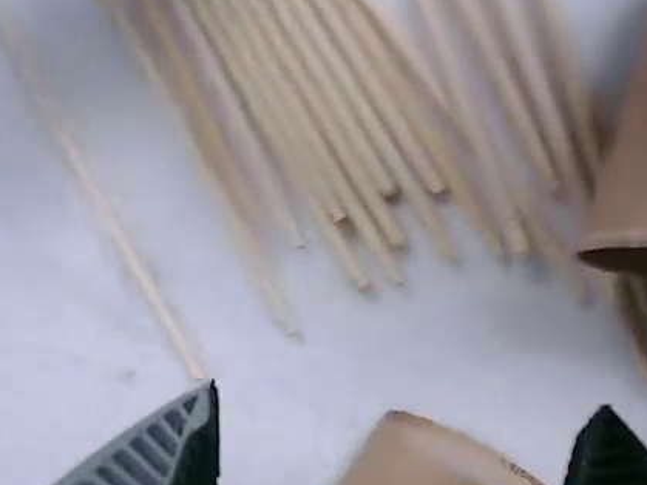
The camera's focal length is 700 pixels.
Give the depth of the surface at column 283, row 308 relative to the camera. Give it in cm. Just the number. 25.8
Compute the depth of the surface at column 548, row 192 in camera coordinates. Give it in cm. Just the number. 22.1
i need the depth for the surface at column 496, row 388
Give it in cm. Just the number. 22.7
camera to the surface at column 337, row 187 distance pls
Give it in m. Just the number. 0.248
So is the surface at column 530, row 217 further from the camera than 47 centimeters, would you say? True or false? false
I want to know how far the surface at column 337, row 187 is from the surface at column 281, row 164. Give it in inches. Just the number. 1.0
